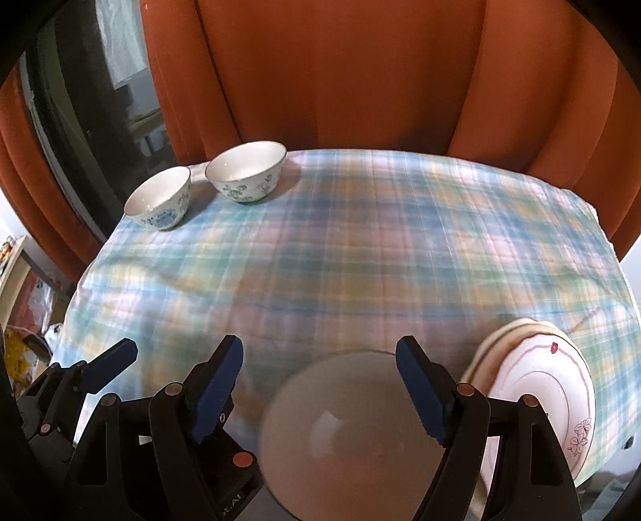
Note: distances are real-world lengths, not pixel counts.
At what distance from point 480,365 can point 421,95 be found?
0.43 meters

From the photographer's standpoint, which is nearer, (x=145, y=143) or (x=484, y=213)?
(x=484, y=213)

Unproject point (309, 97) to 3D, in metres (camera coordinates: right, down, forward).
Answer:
(-0.016, -0.320, 0.362)

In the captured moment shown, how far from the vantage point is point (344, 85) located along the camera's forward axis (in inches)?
13.16

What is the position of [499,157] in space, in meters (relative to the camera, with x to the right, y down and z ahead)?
(0.391, -0.255, 0.382)

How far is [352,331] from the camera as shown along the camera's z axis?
0.24 metres

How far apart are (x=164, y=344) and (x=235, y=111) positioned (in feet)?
1.38

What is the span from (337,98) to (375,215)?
24.0cm

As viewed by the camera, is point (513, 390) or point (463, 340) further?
point (463, 340)

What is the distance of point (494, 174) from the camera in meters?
0.38

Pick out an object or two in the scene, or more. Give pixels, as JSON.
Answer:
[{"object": "grey bowl", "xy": [353, 433]}, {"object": "red-patterned top plate", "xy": [545, 397]}]

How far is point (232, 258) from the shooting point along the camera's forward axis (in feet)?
0.99

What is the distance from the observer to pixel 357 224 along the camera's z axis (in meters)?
0.32

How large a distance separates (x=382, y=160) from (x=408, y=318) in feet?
1.02

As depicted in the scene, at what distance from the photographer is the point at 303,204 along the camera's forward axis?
1.165 feet

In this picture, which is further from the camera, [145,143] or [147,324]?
[145,143]

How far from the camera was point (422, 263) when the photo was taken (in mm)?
279

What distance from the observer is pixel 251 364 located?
0.725ft
